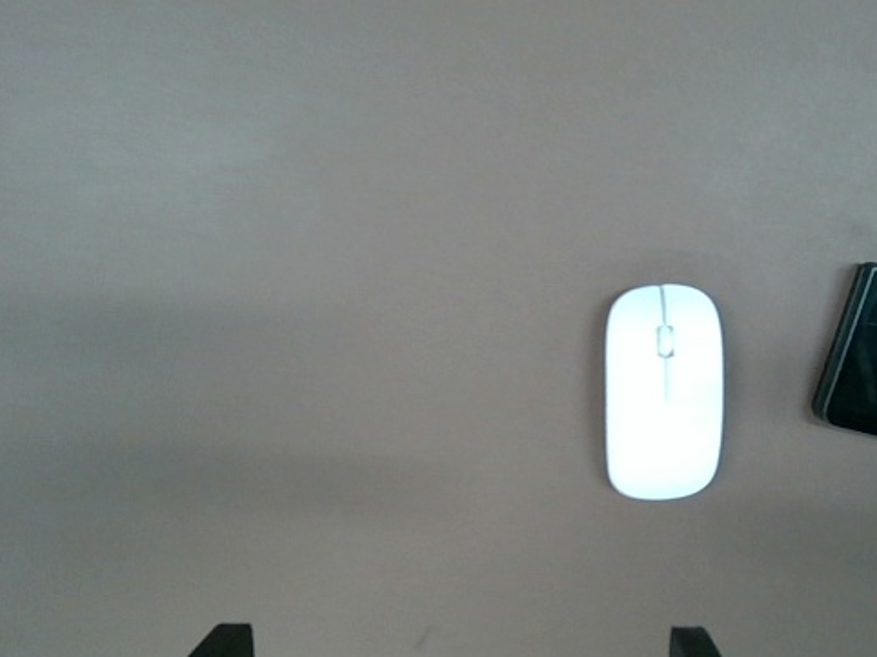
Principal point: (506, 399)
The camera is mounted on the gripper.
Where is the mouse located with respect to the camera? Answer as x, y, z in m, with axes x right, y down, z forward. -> [0.077, -0.034, 0.342]
